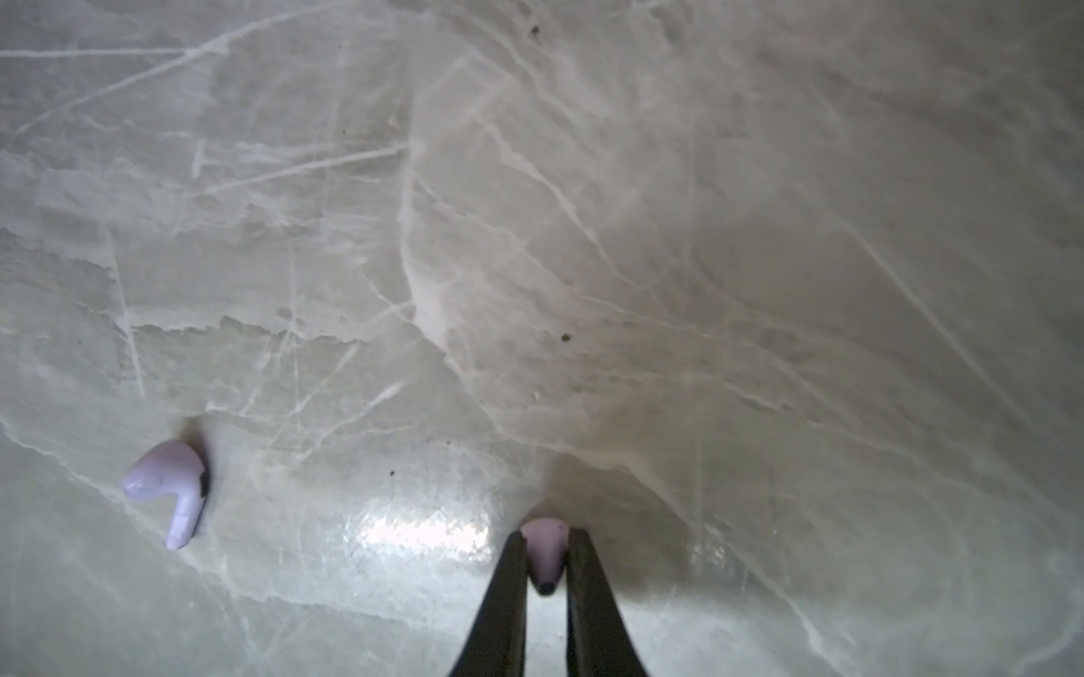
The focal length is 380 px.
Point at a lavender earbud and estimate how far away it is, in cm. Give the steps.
Position in the image: (171, 471)
Endpoints: (145, 453), (197, 521)
Size in pixels = √((197 − 145)² + (521 − 453)²) = 86 px
True size ≈ 2.5 cm
Depth = focal length × true size / size in pixels = 380 × 2.5 / 86 = 11.0 cm
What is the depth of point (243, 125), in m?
0.109
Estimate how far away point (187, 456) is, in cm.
11.3
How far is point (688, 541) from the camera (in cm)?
10.2
